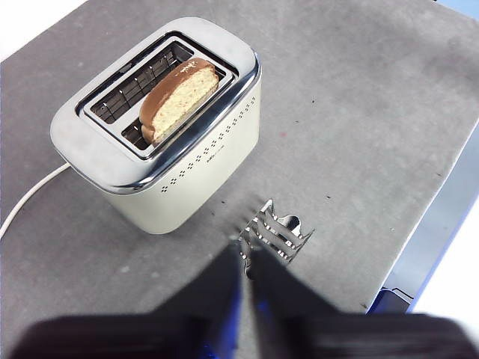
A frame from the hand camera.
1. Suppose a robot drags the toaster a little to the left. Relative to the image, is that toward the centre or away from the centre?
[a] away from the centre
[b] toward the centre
[a]
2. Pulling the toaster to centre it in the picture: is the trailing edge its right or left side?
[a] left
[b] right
[a]
